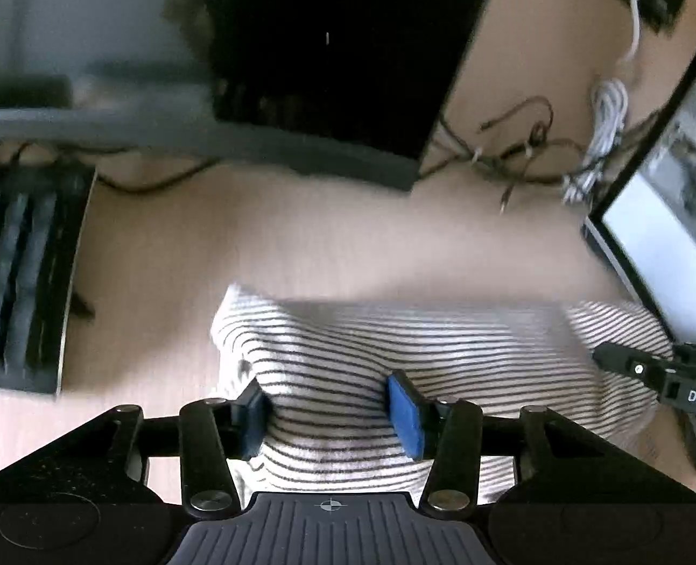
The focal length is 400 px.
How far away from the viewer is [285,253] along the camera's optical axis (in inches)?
10.81

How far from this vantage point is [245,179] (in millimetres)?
309

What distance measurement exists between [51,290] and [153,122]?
3.81 inches

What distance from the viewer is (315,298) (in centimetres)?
25.9

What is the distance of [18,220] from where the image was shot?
0.507 ft

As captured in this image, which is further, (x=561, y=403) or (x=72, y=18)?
(x=561, y=403)

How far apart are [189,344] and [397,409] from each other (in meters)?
0.130

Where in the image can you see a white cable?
[607, 119]

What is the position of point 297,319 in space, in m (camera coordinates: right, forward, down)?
(-0.018, 0.146, 0.014)

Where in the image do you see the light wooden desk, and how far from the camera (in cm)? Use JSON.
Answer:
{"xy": [328, 232], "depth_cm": 30.1}

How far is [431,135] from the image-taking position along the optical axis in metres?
0.187

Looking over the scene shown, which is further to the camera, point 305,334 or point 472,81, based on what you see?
point 472,81

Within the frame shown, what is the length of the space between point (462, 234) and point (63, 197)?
1.041 feet

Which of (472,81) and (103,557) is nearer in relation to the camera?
(103,557)

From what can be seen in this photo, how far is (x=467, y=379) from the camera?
168 mm

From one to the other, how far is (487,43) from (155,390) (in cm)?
40.6

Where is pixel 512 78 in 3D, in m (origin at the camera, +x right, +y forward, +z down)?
(0.177, 0.365, -0.216)

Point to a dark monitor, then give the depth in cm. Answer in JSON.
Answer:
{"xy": [339, 39], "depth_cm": 14.8}

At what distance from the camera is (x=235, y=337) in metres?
0.139

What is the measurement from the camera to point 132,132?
156 mm
